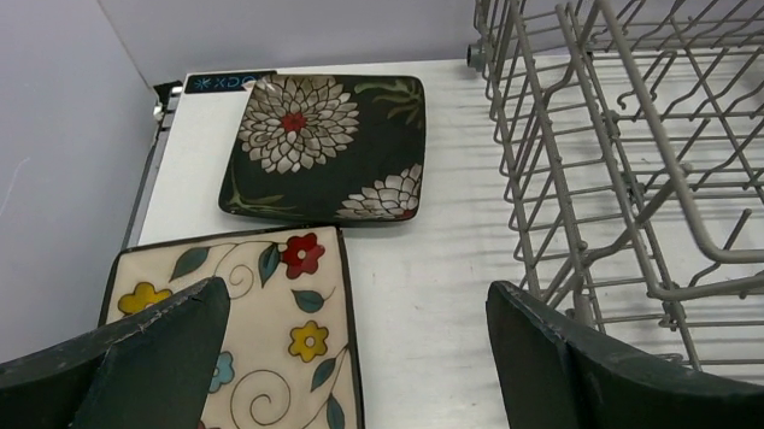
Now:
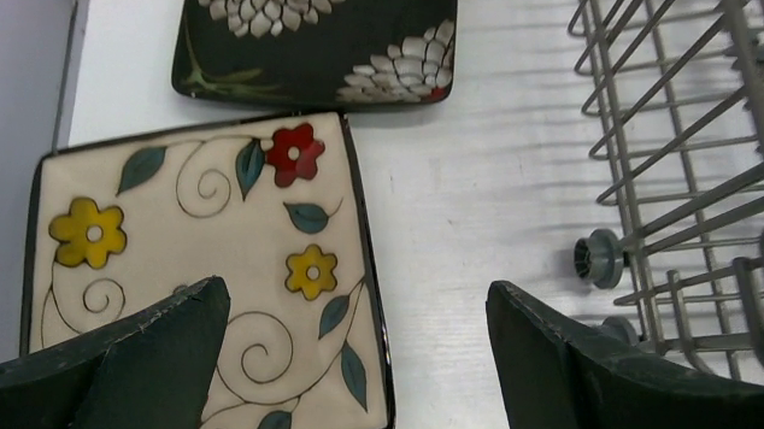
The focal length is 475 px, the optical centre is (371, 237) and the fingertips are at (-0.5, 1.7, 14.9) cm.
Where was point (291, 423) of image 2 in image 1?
out of view
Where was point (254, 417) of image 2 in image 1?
out of view
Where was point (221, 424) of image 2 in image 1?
out of view
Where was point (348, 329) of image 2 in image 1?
[333, 384]
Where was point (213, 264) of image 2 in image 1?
[235, 333]
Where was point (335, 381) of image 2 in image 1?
[321, 424]
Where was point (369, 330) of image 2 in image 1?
[349, 385]
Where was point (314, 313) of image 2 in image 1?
[308, 372]
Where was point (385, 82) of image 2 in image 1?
[371, 205]
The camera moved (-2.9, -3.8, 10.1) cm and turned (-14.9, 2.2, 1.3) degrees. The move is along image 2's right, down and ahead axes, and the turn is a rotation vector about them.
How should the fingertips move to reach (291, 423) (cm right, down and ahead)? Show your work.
In image 1: out of view, so can't triangulate
Depth ≈ 26.5 cm
Right of the camera = (x − centre x) × depth / focal length = (291 − 371) × 26.5 / 475 = -4.5 cm
Down from the camera = (y − centre y) × depth / focal length = (423 − 237) × 26.5 / 475 = 10.4 cm
Offset = (right, down, depth) − fingertips = (-4.5, 10.4, 26.5) − (-0.5, 1.7, 14.9) = (-4.0, 8.7, 11.6) cm
Would closing now pinch that exact spot? no
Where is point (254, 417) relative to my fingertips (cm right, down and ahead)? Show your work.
In image 1: out of view, so can't triangulate
Depth ≈ 26.7 cm
Right of the camera = (x − centre x) × depth / focal length = (254 − 371) × 26.7 / 475 = -6.6 cm
Down from the camera = (y − centre y) × depth / focal length = (417 − 237) × 26.7 / 475 = 10.1 cm
Offset = (right, down, depth) − fingertips = (-6.6, 10.1, 26.7) − (-0.5, 1.7, 14.9) = (-6.1, 8.4, 11.8) cm
Would closing now pinch that exact spot? no
